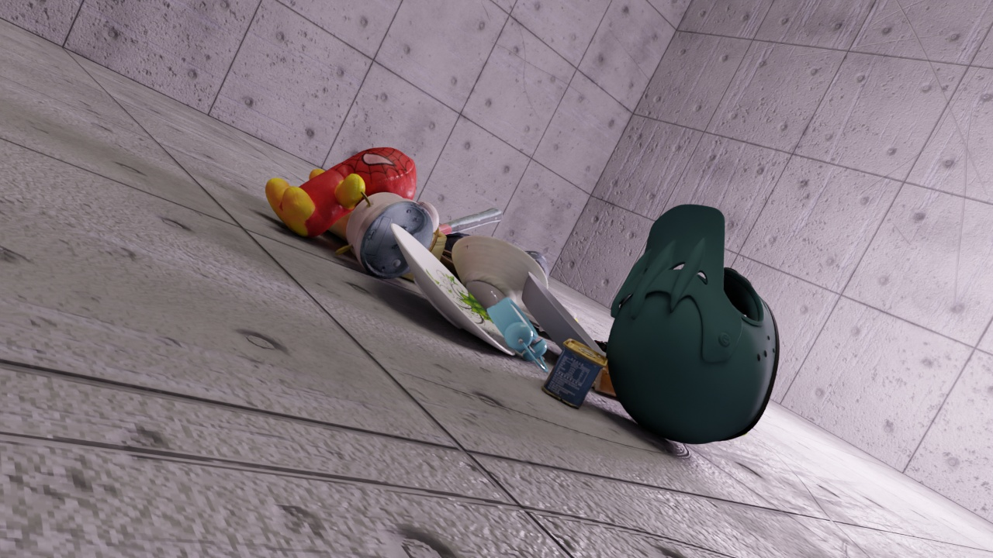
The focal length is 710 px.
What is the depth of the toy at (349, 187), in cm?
103.3
